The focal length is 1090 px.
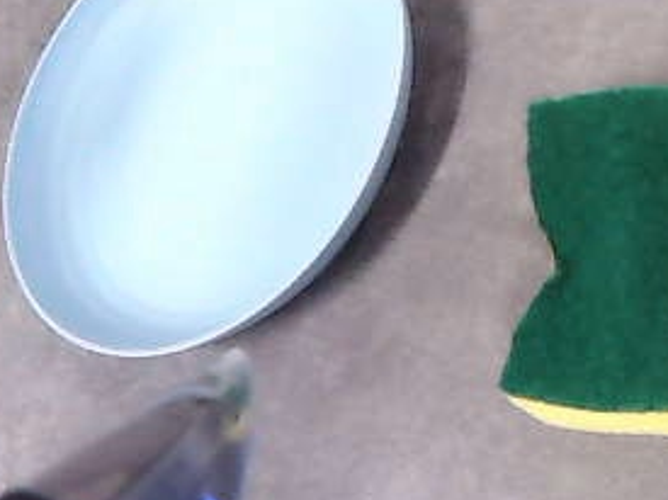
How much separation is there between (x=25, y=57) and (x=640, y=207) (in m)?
0.36

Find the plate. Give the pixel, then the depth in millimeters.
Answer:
[207,117], 472 millimeters

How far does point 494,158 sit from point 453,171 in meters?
0.02

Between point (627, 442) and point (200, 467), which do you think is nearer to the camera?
point (200, 467)

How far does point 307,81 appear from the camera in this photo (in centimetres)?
44.5

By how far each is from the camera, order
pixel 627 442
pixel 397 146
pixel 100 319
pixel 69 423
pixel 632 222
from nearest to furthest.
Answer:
1. pixel 632 222
2. pixel 627 442
3. pixel 397 146
4. pixel 100 319
5. pixel 69 423

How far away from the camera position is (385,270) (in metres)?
0.41

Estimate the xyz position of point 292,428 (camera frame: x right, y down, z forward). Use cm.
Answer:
(-1.4, 6.4, 41.0)

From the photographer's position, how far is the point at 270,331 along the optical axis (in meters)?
0.43

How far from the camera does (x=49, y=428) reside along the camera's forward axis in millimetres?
482

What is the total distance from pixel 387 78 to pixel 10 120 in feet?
0.74

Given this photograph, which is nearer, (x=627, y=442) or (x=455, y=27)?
(x=627, y=442)

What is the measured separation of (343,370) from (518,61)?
0.13 m

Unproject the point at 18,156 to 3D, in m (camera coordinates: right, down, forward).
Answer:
(-0.135, -0.042, 0.509)

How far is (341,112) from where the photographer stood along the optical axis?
1.404ft

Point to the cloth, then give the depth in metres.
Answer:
(625, 258), 0.308 metres

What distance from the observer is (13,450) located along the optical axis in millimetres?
490

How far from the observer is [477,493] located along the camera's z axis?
14.13 inches

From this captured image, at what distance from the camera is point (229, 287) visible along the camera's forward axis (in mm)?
430
